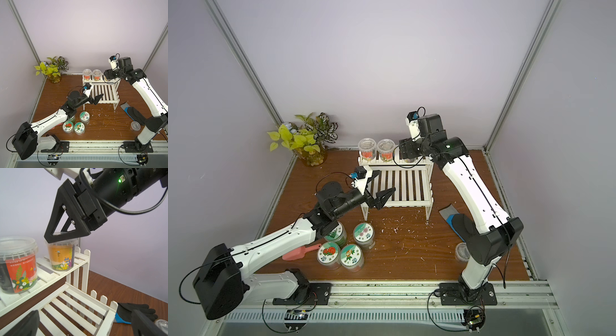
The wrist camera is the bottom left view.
The camera sees the orange seed container at pixel <61, 256> at a depth of 7 inches.
